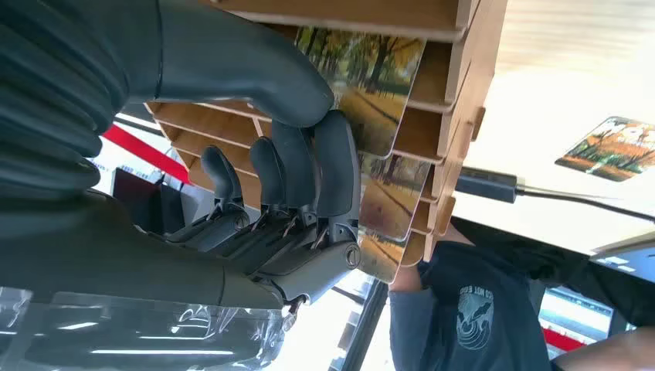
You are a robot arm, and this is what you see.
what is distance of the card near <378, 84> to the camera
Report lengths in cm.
about 10.5 centimeters
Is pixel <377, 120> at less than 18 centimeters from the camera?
yep
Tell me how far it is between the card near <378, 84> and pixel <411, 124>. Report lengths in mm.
about 25 millimeters
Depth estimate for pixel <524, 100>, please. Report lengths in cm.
about 20.0 centimeters
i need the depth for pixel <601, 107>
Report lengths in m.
about 0.183 meters
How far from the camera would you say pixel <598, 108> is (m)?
about 0.184 meters
